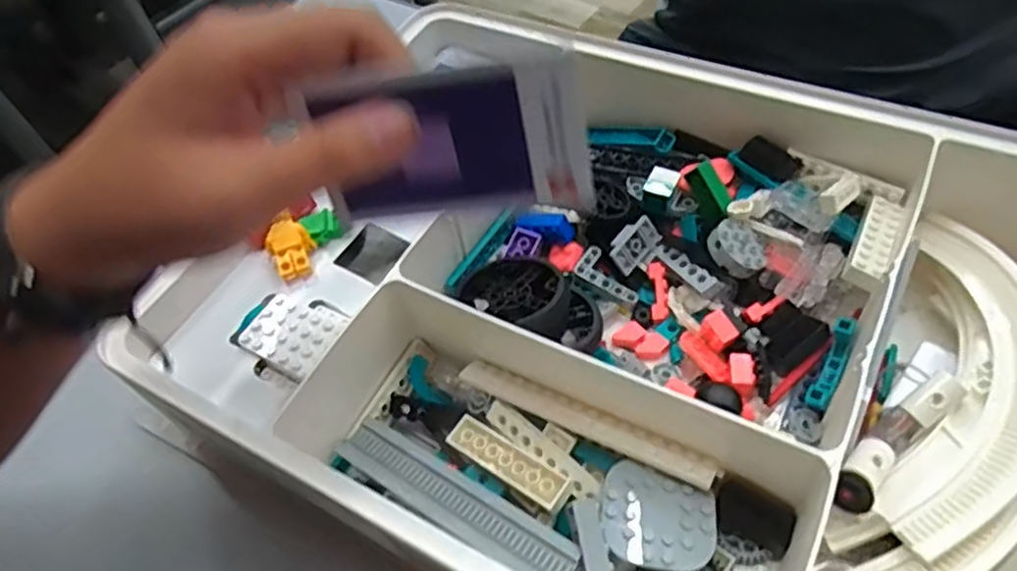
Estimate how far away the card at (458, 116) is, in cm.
21.0
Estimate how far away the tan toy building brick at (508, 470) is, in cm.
31.8
